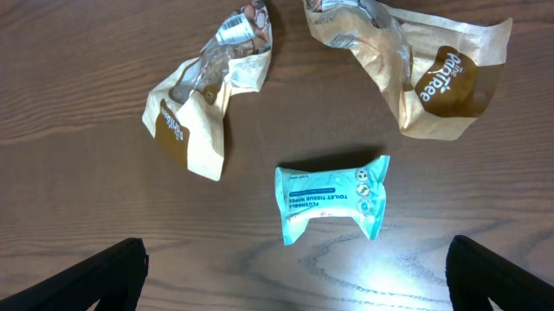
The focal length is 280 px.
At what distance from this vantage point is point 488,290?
2.75 inches

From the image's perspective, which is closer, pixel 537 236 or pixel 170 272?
pixel 537 236

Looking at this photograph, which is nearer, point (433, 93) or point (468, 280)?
point (468, 280)

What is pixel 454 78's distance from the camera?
0.838 ft

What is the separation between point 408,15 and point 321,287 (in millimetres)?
316

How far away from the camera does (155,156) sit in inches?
15.31

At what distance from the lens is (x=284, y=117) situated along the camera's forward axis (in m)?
0.336

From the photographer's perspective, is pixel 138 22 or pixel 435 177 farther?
pixel 138 22

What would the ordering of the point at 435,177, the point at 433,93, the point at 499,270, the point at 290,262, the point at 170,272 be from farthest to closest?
the point at 170,272
the point at 290,262
the point at 435,177
the point at 433,93
the point at 499,270

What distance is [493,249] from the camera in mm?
281

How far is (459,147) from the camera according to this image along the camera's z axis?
0.287 m

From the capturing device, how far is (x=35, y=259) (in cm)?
45.9

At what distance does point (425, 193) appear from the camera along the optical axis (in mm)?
297

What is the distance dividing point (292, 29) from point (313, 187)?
188mm

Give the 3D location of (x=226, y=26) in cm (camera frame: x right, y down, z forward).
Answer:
(-6.1, -14.9, 32.1)

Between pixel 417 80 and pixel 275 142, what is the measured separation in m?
0.164

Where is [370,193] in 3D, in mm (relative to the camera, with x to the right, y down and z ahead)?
(88, 36, 273)

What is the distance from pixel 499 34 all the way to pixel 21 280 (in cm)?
74.8

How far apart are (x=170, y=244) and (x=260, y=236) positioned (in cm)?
13.4

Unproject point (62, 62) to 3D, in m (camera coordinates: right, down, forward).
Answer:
(-0.337, -0.145, 0.433)

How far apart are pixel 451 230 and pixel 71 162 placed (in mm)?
526

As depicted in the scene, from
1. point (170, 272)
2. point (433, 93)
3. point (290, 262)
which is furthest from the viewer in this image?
point (170, 272)

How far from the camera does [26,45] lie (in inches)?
17.85
